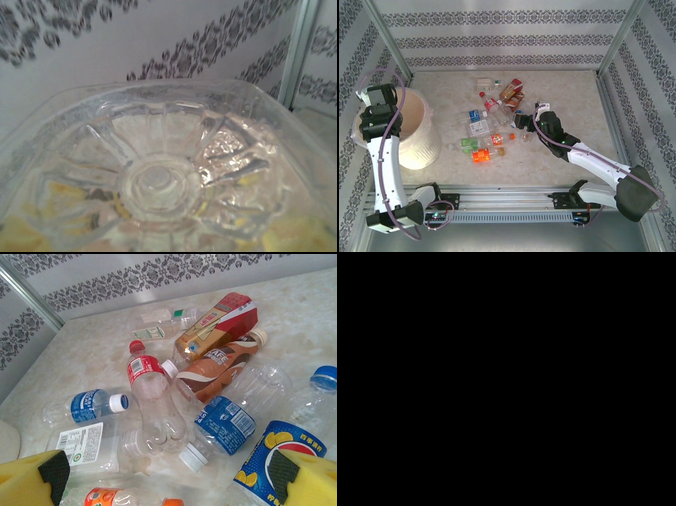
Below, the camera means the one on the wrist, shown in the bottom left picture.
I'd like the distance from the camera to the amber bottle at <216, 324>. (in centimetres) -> Roughly 32.8 centimetres from the viewpoint.
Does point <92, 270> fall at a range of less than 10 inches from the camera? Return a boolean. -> False
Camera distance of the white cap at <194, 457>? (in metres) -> Estimated at 0.237 metres.
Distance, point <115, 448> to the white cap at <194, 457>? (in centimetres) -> I'd say 11.4 centimetres.
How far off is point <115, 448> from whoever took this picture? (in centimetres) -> Around 28.6 centimetres.
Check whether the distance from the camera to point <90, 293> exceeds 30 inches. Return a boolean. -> False
